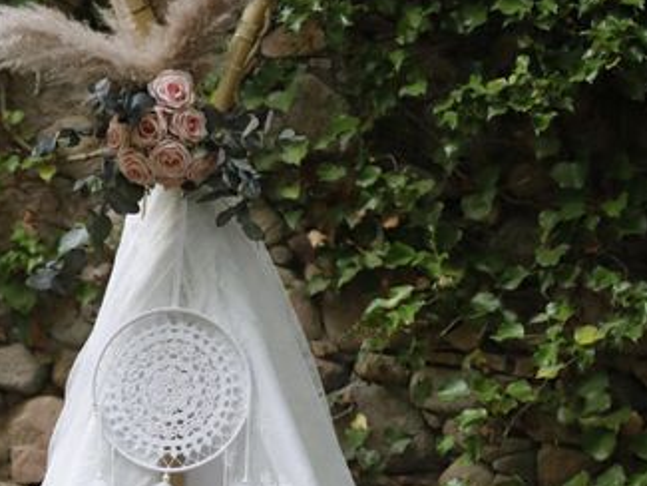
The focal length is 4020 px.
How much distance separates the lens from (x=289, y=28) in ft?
27.8

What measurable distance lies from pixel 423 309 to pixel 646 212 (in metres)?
0.51

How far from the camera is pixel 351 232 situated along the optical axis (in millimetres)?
8521

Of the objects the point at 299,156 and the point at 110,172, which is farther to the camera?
the point at 299,156

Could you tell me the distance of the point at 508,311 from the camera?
27.4 feet

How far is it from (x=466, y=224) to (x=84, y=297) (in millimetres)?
850

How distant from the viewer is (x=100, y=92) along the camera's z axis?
6.31 meters

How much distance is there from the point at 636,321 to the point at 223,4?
78.3 inches

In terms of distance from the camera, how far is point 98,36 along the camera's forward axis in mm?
6356

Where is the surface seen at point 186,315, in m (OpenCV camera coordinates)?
(-0.22, 0.12, 6.37)

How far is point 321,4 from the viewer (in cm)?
839

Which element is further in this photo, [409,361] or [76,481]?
[409,361]

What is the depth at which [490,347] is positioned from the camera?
27.8 ft

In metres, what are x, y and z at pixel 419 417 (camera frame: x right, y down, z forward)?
(0.20, 0.37, 8.52)

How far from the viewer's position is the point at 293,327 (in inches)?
262

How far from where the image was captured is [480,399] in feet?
27.2

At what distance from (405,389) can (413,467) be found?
0.54 feet

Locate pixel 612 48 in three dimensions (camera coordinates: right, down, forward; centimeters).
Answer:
(58, -39, 812)

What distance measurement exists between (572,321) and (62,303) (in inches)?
45.5

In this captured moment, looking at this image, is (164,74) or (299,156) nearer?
(164,74)

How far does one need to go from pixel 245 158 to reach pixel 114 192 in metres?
0.22
